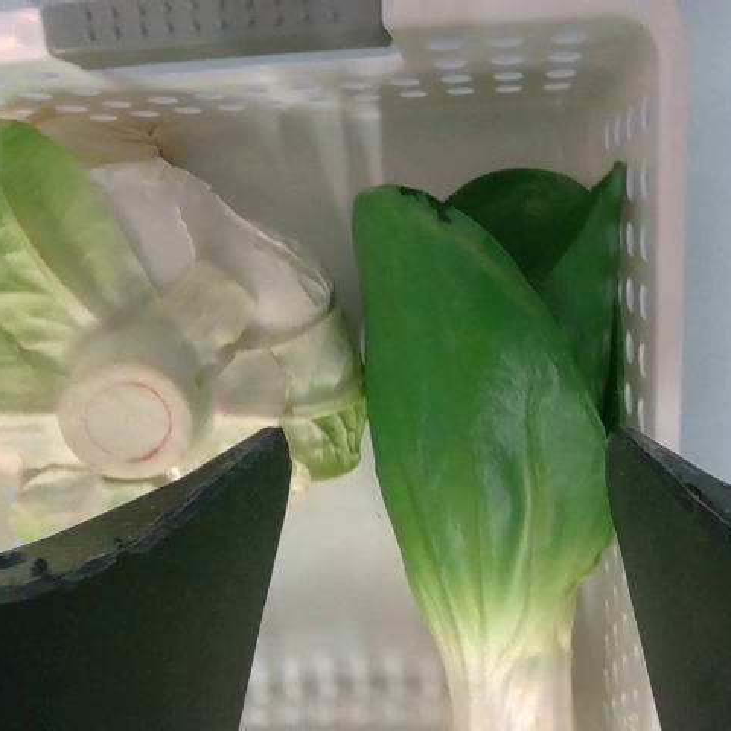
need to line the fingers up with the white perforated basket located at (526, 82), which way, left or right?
right

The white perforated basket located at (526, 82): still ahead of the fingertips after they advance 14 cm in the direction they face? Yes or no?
no

